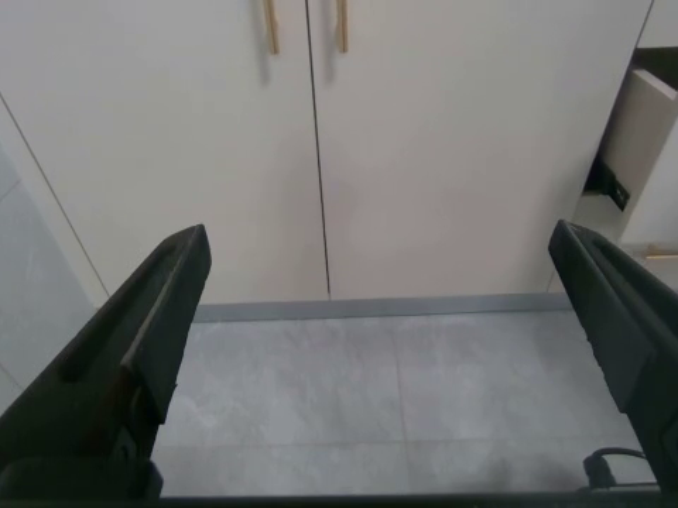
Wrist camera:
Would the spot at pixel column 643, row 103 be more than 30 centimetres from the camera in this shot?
Yes
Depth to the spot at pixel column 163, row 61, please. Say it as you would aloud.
Fifty-eight centimetres
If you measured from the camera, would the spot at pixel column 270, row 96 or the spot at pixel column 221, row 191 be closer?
The spot at pixel column 270, row 96
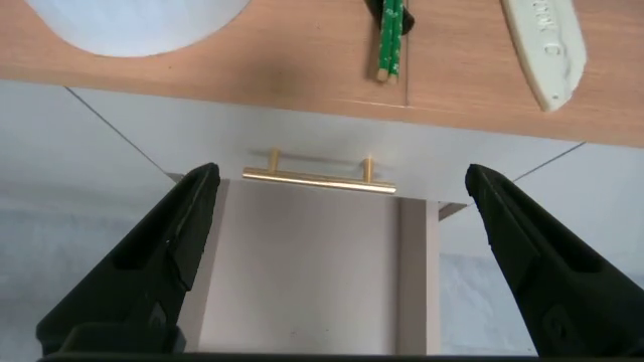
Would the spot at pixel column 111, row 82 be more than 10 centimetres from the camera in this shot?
Yes
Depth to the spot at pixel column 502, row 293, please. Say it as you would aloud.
Ninety-four centimetres
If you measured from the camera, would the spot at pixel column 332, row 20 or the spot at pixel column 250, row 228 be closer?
The spot at pixel column 332, row 20
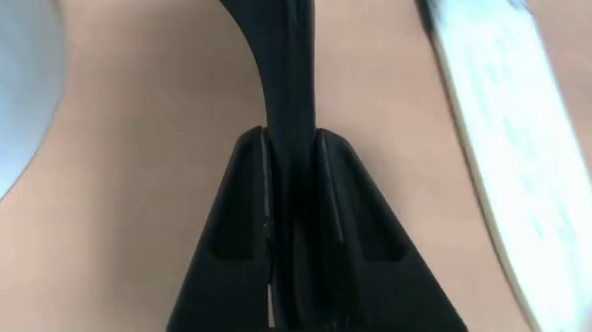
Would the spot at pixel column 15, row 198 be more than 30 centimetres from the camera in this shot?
No
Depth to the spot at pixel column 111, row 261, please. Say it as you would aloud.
Seventeen centimetres
